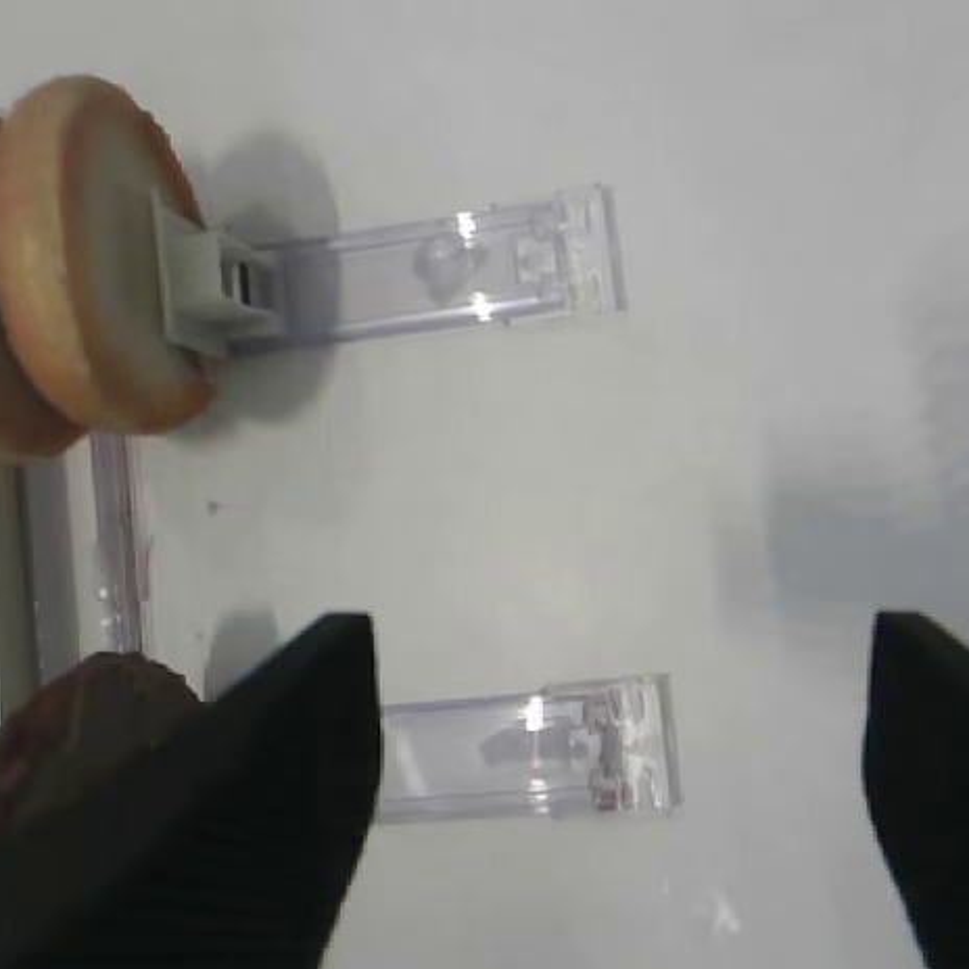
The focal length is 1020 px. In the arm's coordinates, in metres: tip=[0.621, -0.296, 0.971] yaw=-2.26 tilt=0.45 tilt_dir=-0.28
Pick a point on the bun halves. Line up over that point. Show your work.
Bun halves: pixel (65, 262)
Spot straight below the gripper: (732, 573)
Offset right in the picture ≈ -0.143 m
Offset up in the picture ≈ 0.075 m
Picture right, in the arm's axes = (cos(yaw), sin(yaw)) = (cos(-2.26), sin(-2.26)) = (-0.636, -0.772)
Picture up, in the arm's axes = (-sin(yaw), cos(yaw)) = (0.772, -0.636)
Move = offset right × picture right + offset up × picture up = -0.143 × (-0.636, -0.772) + 0.075 × (0.772, -0.636) = (0.149, 0.063) m
New position = tip + move = (0.621, -0.296) + (0.149, 0.063) = (0.770, -0.233) m
Distance to move = √(0.149² + 0.063²) = 0.162 m
Lined up to begin with (within 0.02 m)? 0.162 ≥ 0.02, so no
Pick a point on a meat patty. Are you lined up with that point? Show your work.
Meat patty: pixel (76, 731)
Spot straight below the gripper: (732, 573)
Offset right in the picture ≈ -0.156 m
Offset up in the picture ≈ -0.037 m
Picture right, in the arm's axes = (cos(yaw), sin(yaw)) = (cos(-2.26), sin(-2.26)) = (-0.636, -0.772)
Picture up, in the arm's axes = (-sin(yaw), cos(yaw)) = (0.772, -0.636)
Move = offset right × picture right + offset up × picture up = -0.156 × (-0.636, -0.772) + (-0.037) × (0.772, -0.636) = (0.071, 0.144) m
New position = tip + move = (0.621, -0.296) + (0.071, 0.144) = (0.692, -0.152) m
Distance to move = √(0.071² + 0.144²) = 0.161 m
Lined up (within 0.02 m)? 0.161 ≥ 0.02, so no
